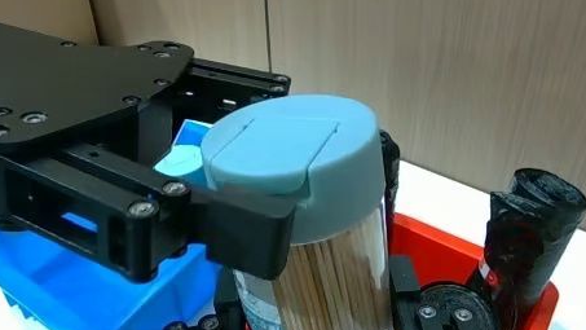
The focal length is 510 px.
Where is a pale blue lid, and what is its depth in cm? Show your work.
Location: (308, 148)
Endpoints: (209, 183), (380, 156)
Span in the image = sqrt((380 - 209)^2 + (183 - 156)^2) = 173 px
True span ≈ 4.1 cm
Depth = focal length * true span / span in the image = 510 * 4.1 / 173 = 12.1 cm
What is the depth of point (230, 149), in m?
0.122
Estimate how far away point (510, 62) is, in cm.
49.3
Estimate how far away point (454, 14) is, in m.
0.508
